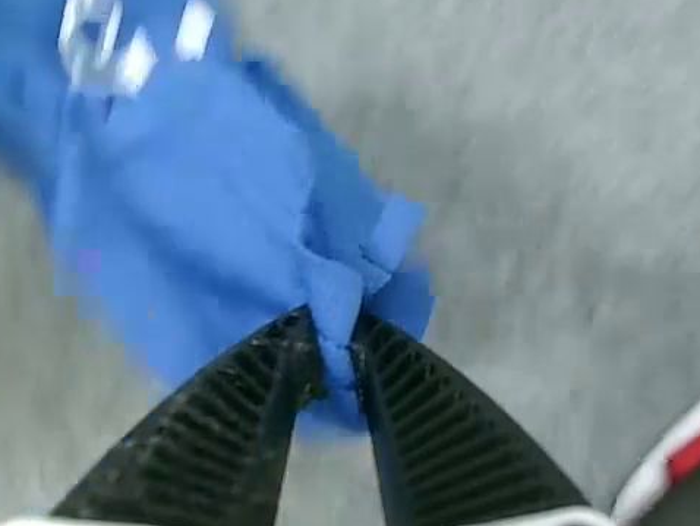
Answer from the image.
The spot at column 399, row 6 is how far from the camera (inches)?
9.4 inches
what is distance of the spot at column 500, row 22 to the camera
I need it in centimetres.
24.0 centimetres
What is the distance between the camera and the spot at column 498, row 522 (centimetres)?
8.2 centimetres
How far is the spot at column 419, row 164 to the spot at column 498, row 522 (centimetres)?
18.4 centimetres
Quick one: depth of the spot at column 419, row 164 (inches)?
9.9 inches
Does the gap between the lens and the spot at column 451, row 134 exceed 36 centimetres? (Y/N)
N
